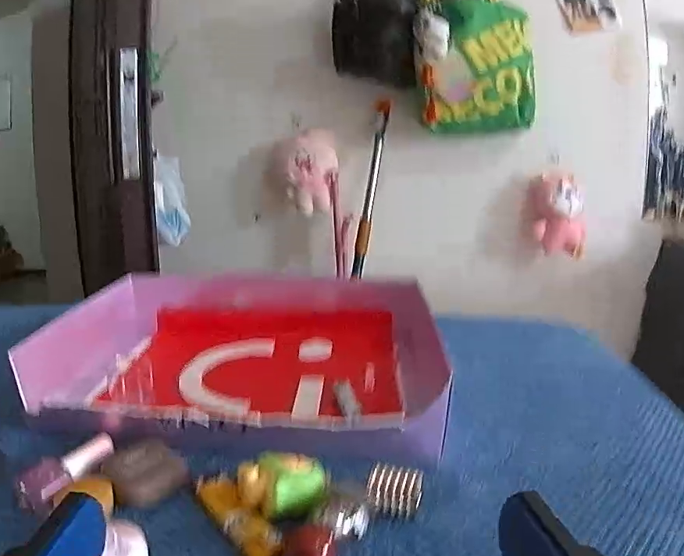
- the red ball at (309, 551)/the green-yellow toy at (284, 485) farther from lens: green-yellow toy
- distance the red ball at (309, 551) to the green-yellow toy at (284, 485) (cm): 3.9
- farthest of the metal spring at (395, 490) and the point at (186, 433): point at (186, 433)
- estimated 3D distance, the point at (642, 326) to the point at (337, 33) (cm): 127.7
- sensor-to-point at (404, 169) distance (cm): 131.8
